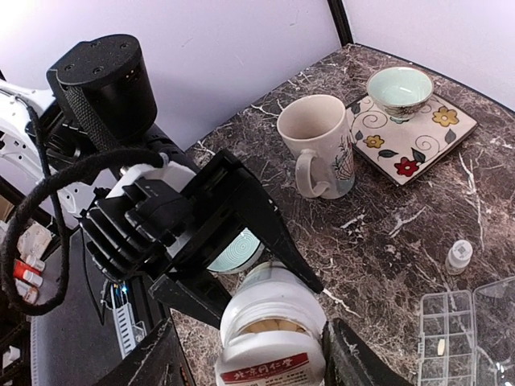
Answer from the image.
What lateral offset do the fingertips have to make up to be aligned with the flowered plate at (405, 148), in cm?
Maybe 25.0 cm right.
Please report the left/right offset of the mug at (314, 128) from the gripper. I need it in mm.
Just about 89 mm right.
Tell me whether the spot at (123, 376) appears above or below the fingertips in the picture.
In the picture, the spot at (123, 376) is below the fingertips.
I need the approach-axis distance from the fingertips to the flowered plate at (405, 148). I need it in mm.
About 327 mm, forward only.
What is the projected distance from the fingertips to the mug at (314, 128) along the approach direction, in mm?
I'd say 318 mm.
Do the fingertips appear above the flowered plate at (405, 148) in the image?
No.
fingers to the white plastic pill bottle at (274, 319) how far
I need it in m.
I'd put it at 0.012 m.
